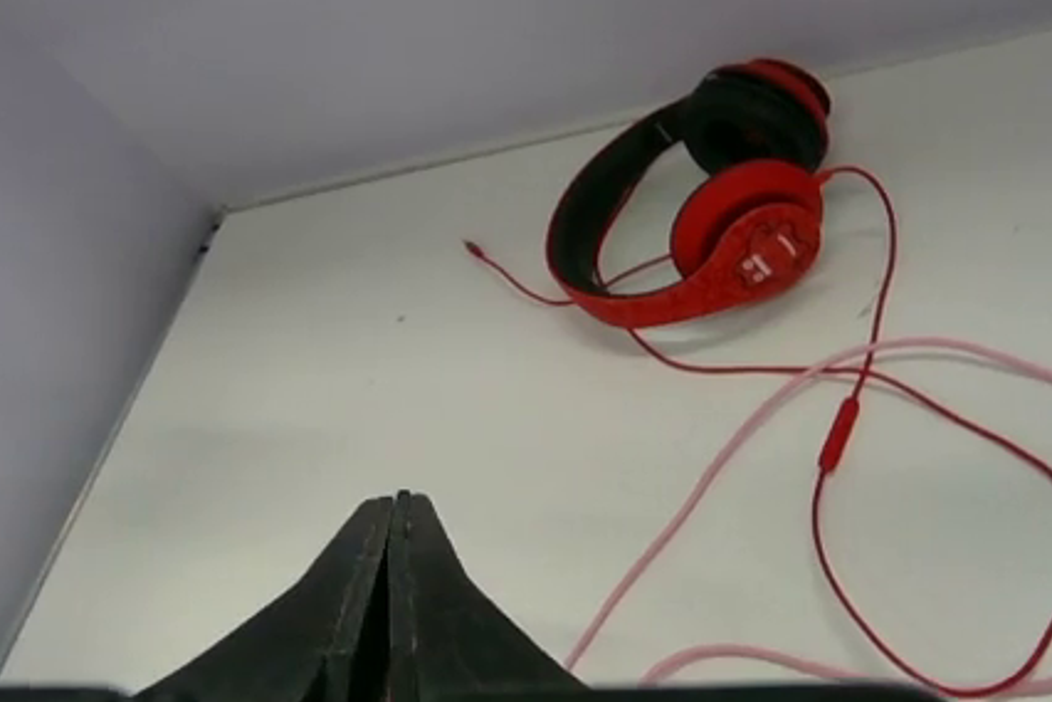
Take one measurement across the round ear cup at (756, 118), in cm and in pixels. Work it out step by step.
Actual size ≈ 8.7 cm
Endpoints: (677, 122), (823, 115)
Apparent size = √((823 − 677)² + (122 − 115)²) = 146 px
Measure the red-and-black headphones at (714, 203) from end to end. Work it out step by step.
Actual size ≈ 17.1 cm
Endpoints: (573, 298), (826, 129)
Apparent size = √((826 − 573)² + (298 − 129)²) = 304 px
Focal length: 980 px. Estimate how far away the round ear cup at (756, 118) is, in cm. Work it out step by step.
Distance = focal length × actual size ÷ apparent size = 980 × 8.7 ÷ 146 = 58.4 cm
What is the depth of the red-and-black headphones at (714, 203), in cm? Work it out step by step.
Distance = focal length × actual size ÷ apparent size = 980 × 17.1 ÷ 304 = 55.1 cm
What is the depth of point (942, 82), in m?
0.583
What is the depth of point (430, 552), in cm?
11.5
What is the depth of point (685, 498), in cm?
52.9
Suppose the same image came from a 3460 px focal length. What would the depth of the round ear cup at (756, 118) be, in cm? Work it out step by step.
Distance = focal length × actual size ÷ apparent size = 3460 × 8.7 ÷ 146 = 206.2 cm
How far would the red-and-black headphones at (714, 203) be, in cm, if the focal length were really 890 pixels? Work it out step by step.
Distance = focal length × actual size ÷ apparent size = 890 × 17.1 ÷ 304 = 50.1 cm
